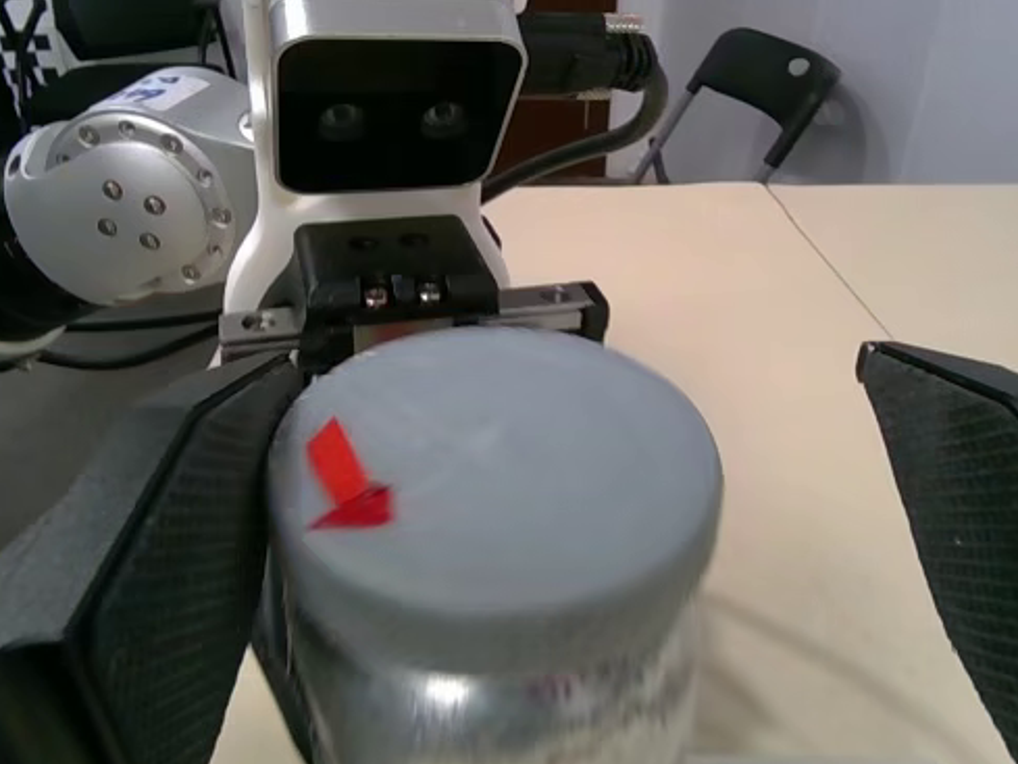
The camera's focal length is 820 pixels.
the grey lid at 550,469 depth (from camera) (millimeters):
81
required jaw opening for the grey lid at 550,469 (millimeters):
44
